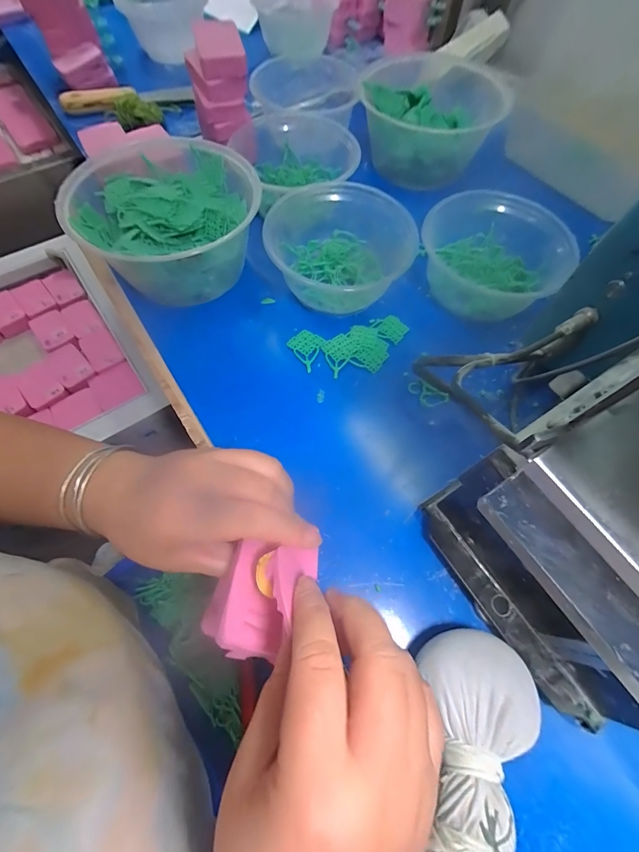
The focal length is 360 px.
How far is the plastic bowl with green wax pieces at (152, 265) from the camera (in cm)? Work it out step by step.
Endpoints: (55, 209), (259, 209)
Actual size ~ 19.2 cm
Apparent size = 259 - 55 = 204 px
Distance from the camera = focal length * actual size / apparent size = 360 * 19.2 / 204 = 33.9 cm
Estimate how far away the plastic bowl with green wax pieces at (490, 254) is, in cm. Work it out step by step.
Endpoints: (424, 249), (579, 249)
Actual size ~ 14.9 cm
Apparent size = 579 - 424 = 155 px
Distance from the camera = focal length * actual size / apparent size = 360 * 14.9 / 155 = 34.6 cm
